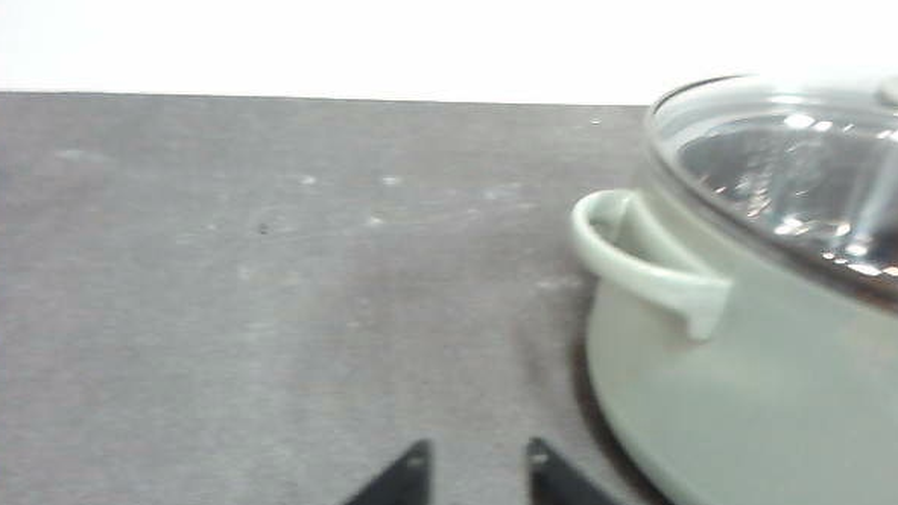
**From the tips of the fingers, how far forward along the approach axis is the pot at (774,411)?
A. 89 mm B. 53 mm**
A. 89 mm

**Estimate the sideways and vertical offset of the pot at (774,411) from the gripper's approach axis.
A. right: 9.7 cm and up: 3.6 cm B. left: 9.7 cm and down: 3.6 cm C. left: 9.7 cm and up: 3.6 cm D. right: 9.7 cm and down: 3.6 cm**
D. right: 9.7 cm and down: 3.6 cm

